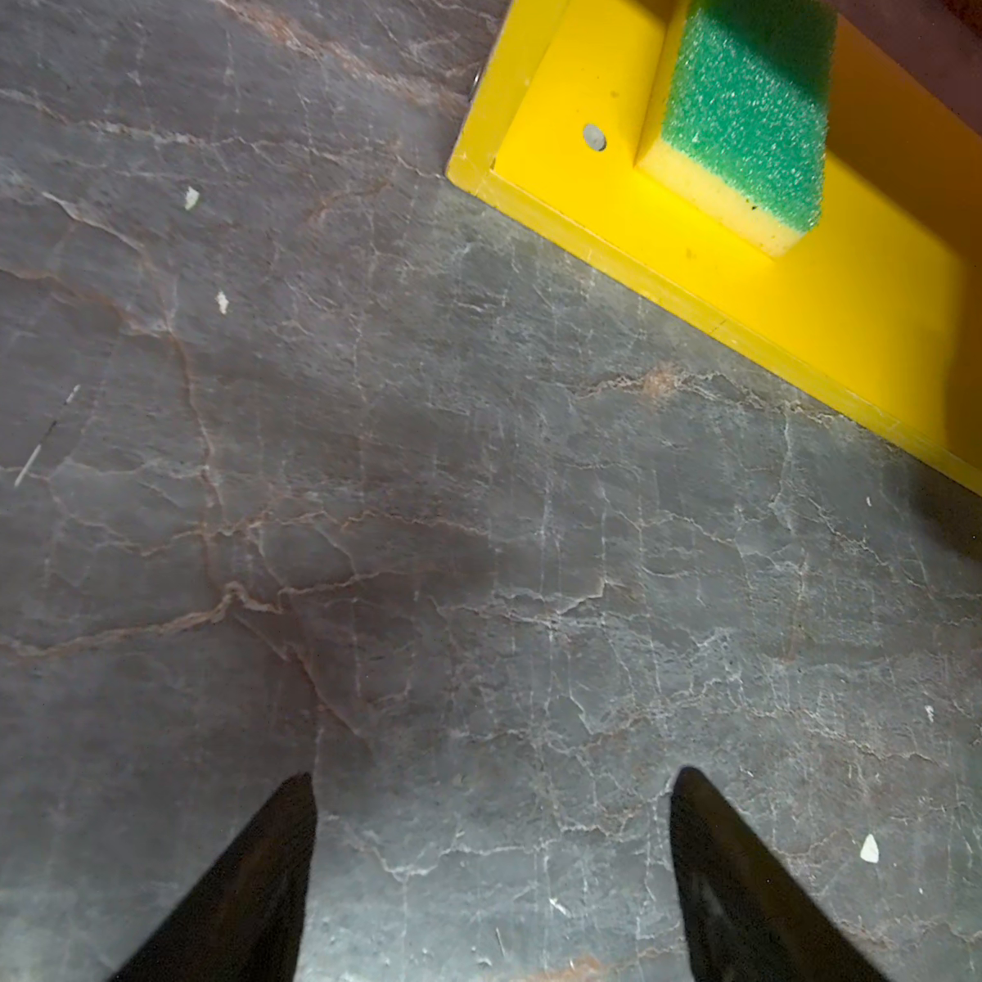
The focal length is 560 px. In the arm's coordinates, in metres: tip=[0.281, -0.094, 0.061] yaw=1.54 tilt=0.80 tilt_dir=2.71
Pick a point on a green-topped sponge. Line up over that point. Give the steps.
Green-topped sponge: at (747, 111)
Spot straight below the gripper: (409, 753)
Offset right in the picture ≈ 0.108 m
Offset up in the picture ≈ 0.196 m
Picture right, in the arm's axes = (cos(yaw), sin(yaw)) = (cos(1.54), sin(1.54)) = (0.031, 1.000)
Picture up, in the arm's axes = (-sin(yaw), cos(yaw)) = (-1.000, 0.031)
Move = offset right · picture right + offset up · picture up = 0.108 · (0.031, 1.000) + 0.196 · (-1.000, 0.031) = (-0.193, 0.114) m
Goal = tip + move = (0.281, -0.094) + (-0.193, 0.114) = (0.088, 0.020) m
Distance to move = √((-0.193)² + 0.114²) = 0.224 m
Lined up before the move (within 0.02 m)? 0.224 ≥ 0.02, so no
